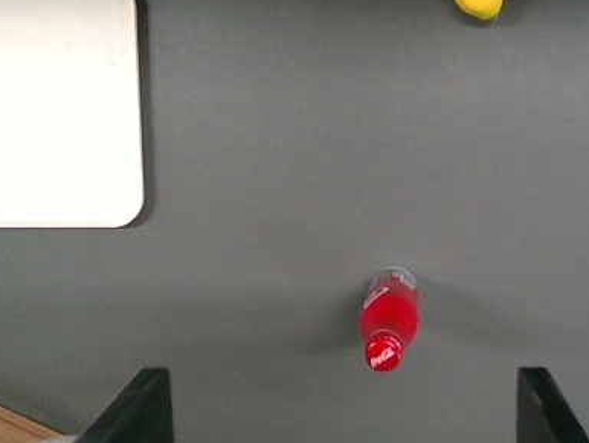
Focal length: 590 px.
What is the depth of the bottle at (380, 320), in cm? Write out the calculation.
Actual size ≈ 4.8 cm
Opposite edges: (360, 320), (417, 320)
Apparent size = 417 − 360 = 57 px
Depth = focal length × actual size / apparent size = 590 × 4.8 / 57 = 49.7 cm
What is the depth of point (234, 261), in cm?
63.6
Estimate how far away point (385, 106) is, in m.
0.62
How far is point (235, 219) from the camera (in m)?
0.63
